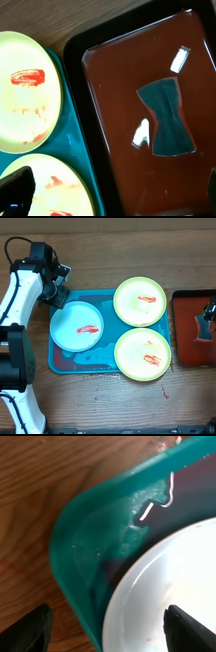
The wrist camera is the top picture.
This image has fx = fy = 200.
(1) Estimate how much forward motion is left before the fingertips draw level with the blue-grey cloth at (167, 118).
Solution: About 13.4 cm.
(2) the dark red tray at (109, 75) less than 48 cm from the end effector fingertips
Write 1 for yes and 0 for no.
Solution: 1
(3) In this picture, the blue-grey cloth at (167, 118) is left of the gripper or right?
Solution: Right.
